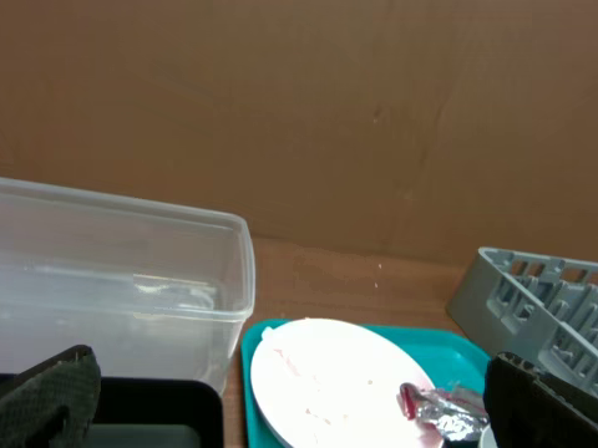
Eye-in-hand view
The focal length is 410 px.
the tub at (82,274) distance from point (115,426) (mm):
210
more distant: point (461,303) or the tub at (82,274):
point (461,303)
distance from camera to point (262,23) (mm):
516
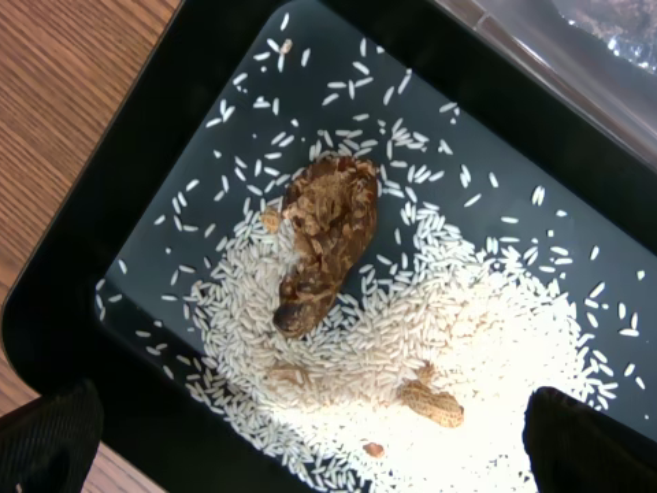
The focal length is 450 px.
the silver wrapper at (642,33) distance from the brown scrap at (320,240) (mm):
115
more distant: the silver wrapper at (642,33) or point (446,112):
point (446,112)
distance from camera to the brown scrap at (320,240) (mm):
152
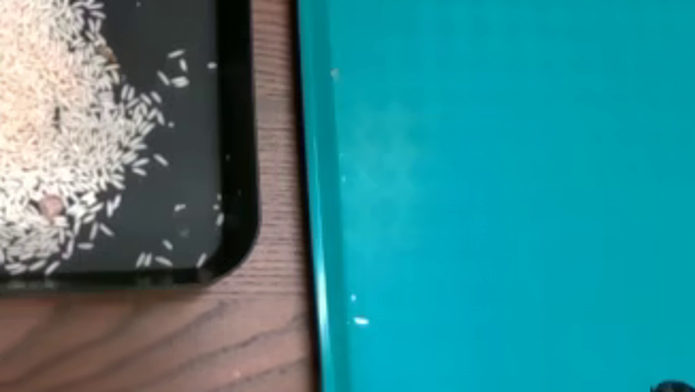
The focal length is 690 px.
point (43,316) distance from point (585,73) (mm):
268
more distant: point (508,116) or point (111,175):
point (508,116)
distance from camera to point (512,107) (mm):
329
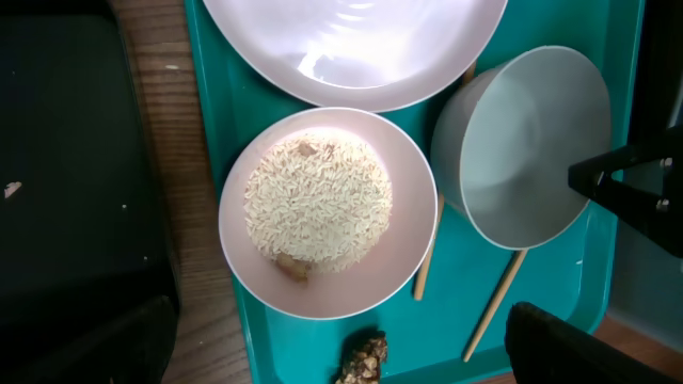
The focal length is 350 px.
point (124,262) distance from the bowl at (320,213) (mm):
124
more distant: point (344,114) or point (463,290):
point (463,290)
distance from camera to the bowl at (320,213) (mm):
213
